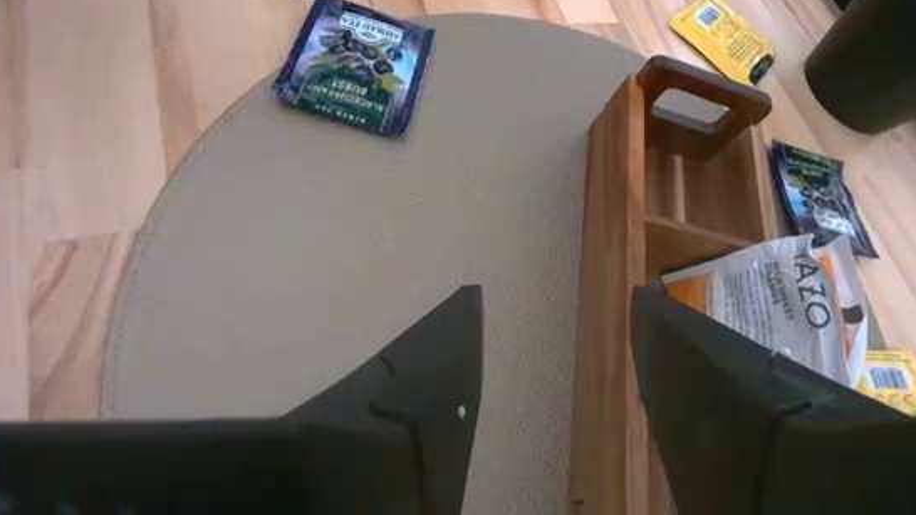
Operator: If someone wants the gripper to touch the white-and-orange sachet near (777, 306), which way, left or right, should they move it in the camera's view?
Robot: Right.
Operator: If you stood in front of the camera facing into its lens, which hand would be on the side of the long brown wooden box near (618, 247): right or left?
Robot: Left.
